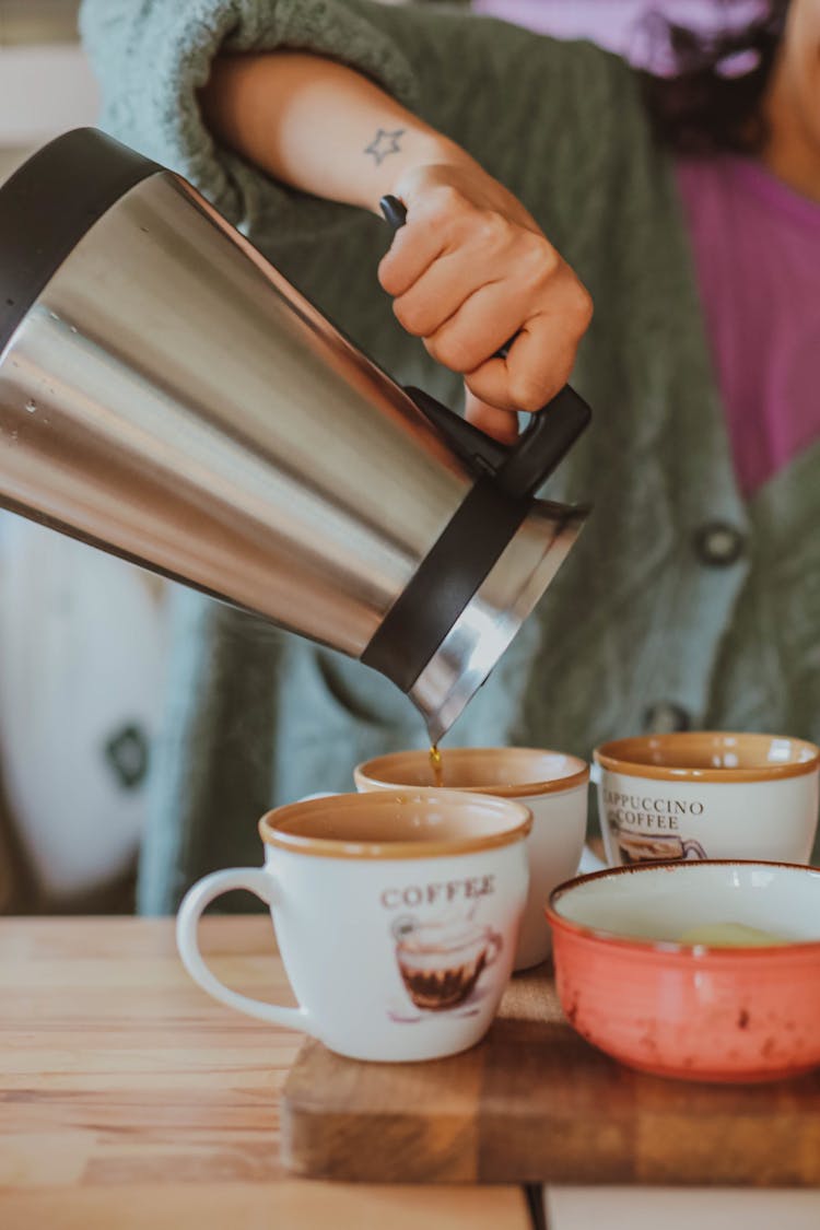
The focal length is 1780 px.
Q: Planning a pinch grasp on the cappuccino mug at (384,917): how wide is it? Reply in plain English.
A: That'd be about 4.8 inches.
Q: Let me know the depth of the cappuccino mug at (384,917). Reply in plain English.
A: It's 23.8 inches away.
